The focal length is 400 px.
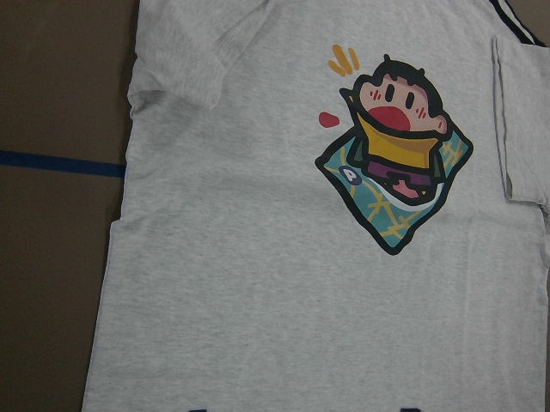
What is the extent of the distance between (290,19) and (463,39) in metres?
0.238

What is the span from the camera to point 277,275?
354 mm

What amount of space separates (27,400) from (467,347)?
1.386 ft

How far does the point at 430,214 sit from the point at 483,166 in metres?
0.107

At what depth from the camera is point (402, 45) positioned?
43.5cm

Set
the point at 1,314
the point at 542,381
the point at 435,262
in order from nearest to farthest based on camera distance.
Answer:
the point at 1,314, the point at 435,262, the point at 542,381

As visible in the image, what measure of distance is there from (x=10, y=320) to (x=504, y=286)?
19.74 inches

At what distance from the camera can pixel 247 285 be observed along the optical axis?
342 millimetres

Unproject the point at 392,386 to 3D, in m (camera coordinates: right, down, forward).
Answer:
(0.117, 0.178, 0.398)

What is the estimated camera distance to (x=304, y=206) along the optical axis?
368 millimetres

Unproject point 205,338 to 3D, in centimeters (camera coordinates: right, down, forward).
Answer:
(-5.6, 10.6, 32.4)

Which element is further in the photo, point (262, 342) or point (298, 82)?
point (298, 82)

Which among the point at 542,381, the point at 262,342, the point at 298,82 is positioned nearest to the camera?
the point at 262,342

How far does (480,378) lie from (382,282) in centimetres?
18.0

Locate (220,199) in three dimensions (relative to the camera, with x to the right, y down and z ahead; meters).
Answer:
(-0.046, -0.007, 0.336)

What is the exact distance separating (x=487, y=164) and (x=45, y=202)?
46.6 cm

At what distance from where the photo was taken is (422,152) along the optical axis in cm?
43.6

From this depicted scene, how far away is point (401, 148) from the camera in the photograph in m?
0.425

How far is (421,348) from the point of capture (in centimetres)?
41.8

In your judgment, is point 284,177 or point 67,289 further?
point 284,177

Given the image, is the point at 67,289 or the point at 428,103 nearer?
the point at 67,289

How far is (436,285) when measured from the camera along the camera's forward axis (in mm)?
432

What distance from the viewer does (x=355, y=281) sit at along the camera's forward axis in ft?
1.274
